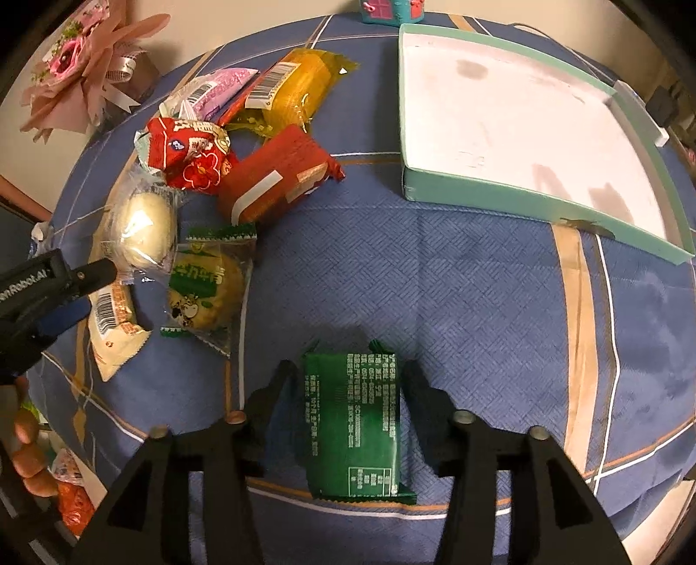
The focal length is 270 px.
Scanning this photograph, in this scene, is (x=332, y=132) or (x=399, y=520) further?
(x=332, y=132)

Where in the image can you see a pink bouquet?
(83, 65)

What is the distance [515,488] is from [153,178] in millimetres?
250

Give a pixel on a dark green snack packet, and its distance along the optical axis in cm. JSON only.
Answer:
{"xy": [355, 424], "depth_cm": 9.7}

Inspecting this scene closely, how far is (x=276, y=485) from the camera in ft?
0.390

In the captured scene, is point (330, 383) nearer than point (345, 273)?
Yes

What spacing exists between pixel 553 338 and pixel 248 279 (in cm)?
17.7

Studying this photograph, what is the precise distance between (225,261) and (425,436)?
0.414 feet

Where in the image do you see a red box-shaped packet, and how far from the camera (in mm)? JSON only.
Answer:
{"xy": [279, 174], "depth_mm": 136}

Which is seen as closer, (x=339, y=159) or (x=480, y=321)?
(x=480, y=321)

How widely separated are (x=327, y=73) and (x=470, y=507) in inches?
10.07

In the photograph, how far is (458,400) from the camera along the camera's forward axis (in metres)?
0.116

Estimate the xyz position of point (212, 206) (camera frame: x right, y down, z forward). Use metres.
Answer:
(-0.098, -0.067, 0.169)

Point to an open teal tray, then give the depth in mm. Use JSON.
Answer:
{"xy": [513, 198], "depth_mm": 116}

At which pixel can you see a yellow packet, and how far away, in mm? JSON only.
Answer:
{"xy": [296, 89], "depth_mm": 142}

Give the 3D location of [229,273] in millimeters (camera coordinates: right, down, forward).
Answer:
(-64, -13, 136)

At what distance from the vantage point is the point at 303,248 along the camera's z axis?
14.8 centimetres

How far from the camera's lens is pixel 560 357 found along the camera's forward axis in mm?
109

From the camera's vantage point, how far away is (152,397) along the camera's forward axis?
144 millimetres

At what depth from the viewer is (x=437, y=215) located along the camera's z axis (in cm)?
13.9

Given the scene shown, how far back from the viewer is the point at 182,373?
14.4 centimetres

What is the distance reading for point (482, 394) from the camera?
114 millimetres

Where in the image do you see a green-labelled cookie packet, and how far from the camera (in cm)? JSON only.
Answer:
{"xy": [207, 285], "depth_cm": 13.2}
